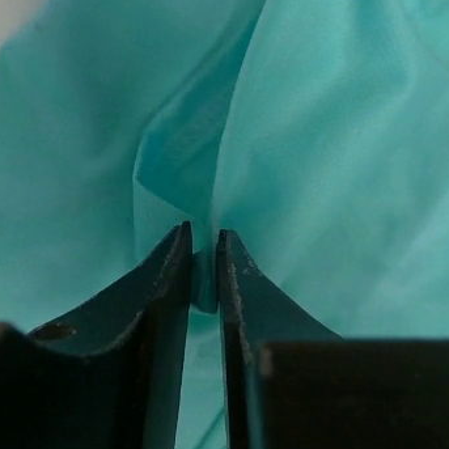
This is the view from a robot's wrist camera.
1. left or right of the gripper, the fabric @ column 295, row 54? Answer in a sentence.
Pretty sure it's right.
2. How much does the wrist need to advance for the fingertips to be even with the fabric in cm? Tell me briefly.
Approximately 5.5 centimetres.
